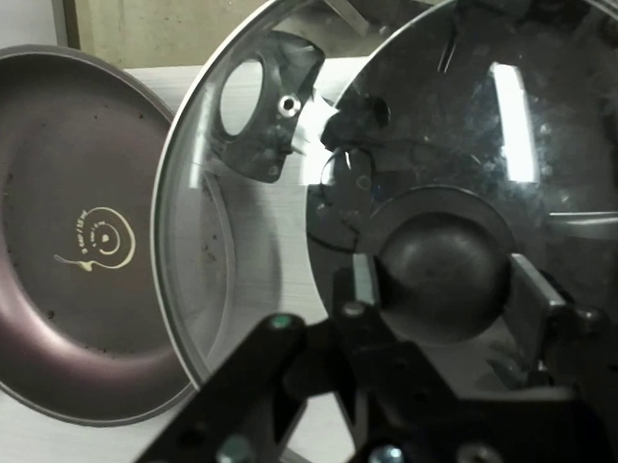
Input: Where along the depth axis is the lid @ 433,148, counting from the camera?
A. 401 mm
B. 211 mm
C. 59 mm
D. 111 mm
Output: B.
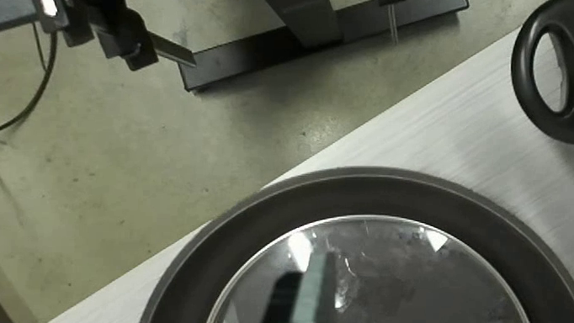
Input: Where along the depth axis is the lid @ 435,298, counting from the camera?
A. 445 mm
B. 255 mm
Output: A.
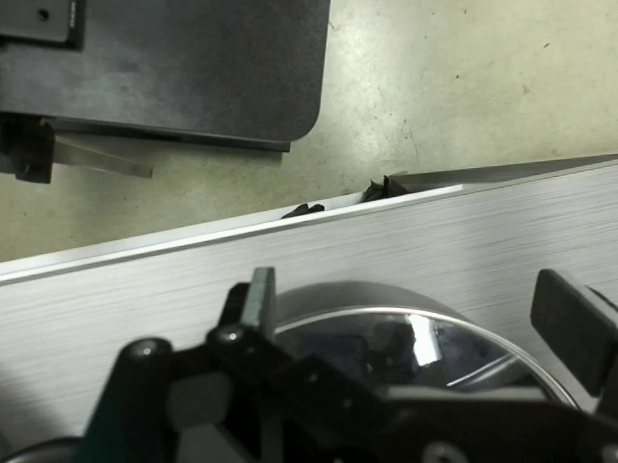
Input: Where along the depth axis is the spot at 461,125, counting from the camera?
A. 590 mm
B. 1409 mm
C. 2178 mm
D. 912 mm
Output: B.
